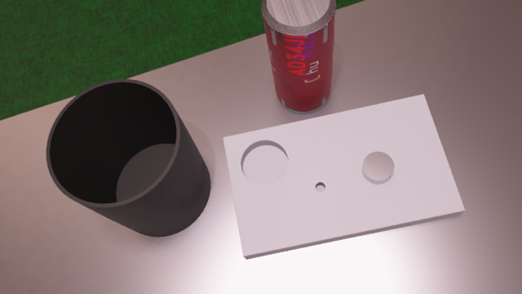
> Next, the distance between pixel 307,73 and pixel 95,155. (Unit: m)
roughly 0.188 metres
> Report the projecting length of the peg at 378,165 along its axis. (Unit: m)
roughly 0.011 metres
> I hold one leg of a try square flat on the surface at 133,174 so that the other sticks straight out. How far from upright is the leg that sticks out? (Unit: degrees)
roughly 0 deg
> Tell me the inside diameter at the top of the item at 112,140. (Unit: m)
roughly 0.091 metres
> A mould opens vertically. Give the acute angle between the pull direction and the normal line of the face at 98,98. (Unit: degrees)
roughly 89 deg
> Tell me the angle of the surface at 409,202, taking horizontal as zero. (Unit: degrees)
roughly 0 deg
